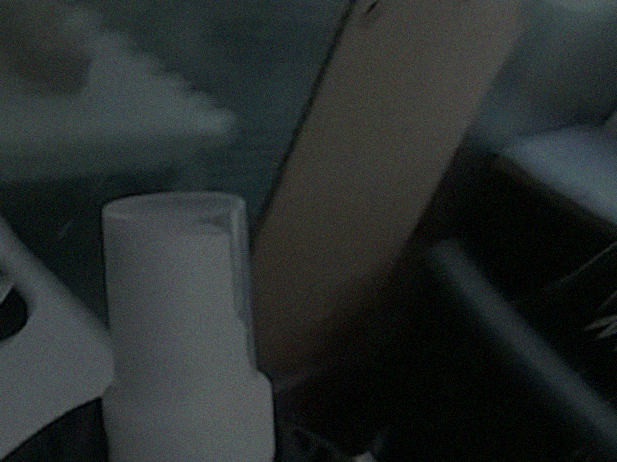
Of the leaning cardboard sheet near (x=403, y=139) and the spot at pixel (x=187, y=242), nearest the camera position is the spot at pixel (x=187, y=242).
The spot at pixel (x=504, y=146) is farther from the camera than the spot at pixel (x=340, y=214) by 0.30 m.
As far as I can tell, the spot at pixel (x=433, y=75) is 1.32 m from the camera.
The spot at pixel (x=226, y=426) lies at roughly 0.12 m from the camera.
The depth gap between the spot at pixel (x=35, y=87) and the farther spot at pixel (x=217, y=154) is 0.28 m.
